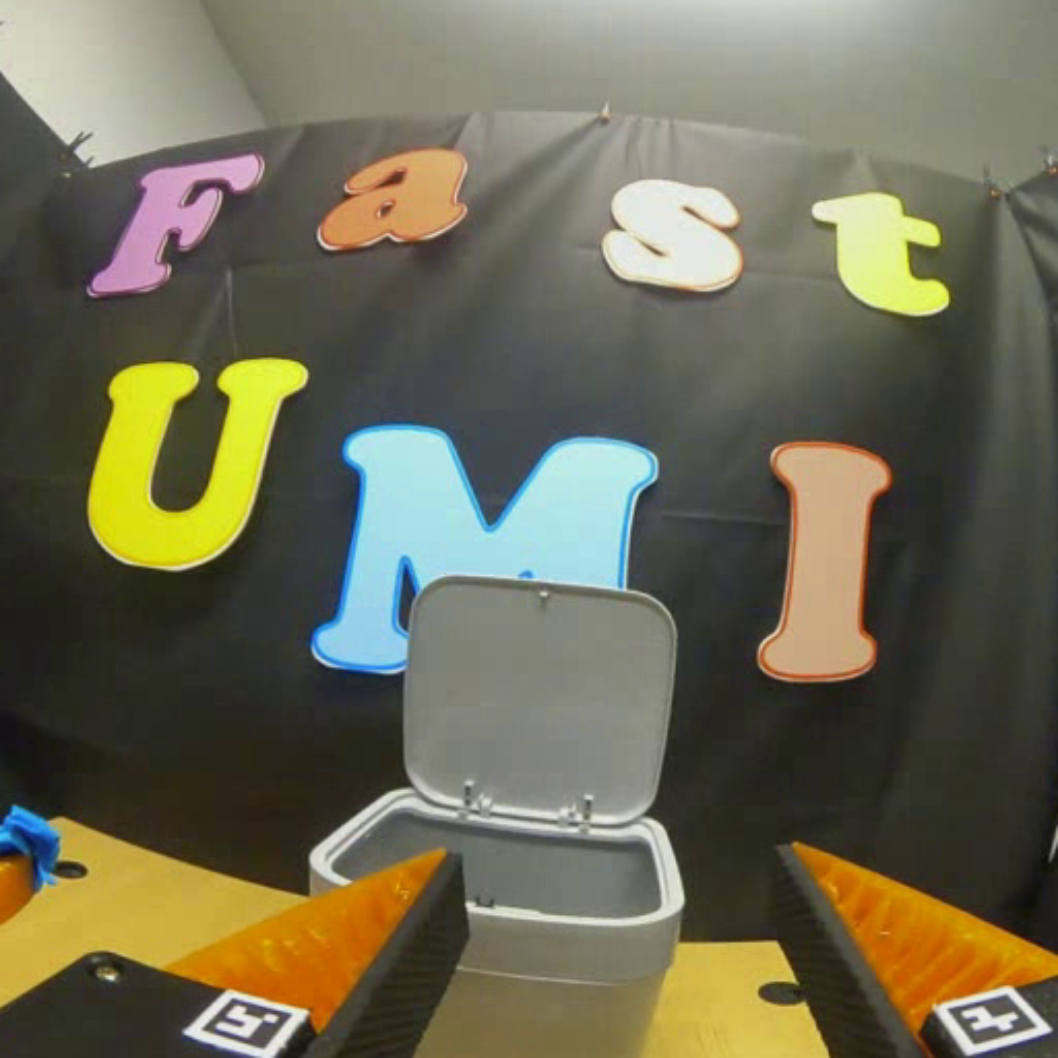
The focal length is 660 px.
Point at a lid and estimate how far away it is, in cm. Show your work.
Pixel: (542, 658)
Endpoints: (403, 686), (669, 712)
Size in pixels = sqrt((669 - 403)^2 + (712 - 686)^2) = 267 px
Physical size ≈ 20.1 cm
Distance = focal length * physical size / size in pixels = 660 * 20.1 / 267 = 49.7 cm
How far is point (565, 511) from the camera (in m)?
0.702
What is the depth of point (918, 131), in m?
0.873
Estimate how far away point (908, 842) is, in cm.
73.4
